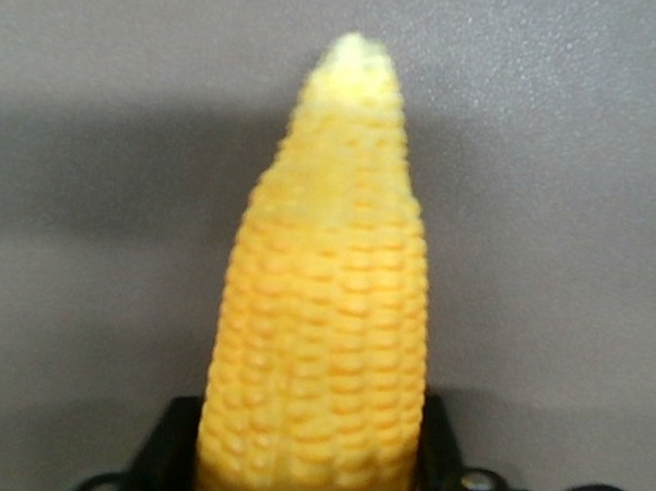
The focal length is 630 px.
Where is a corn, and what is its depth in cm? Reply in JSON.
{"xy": [315, 390], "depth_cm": 11.7}
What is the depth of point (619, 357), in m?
0.151
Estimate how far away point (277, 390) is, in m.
0.118
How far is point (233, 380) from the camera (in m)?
0.121
